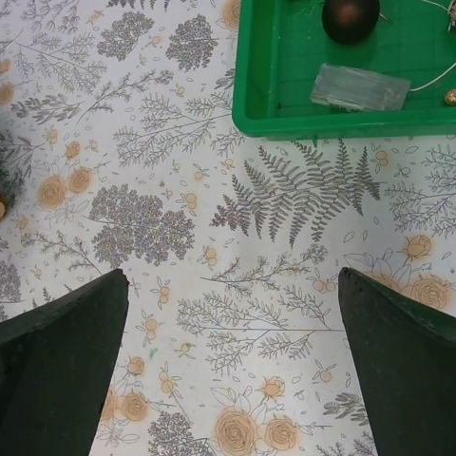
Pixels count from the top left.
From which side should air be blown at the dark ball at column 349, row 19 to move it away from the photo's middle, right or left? left
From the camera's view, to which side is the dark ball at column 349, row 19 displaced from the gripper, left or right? right
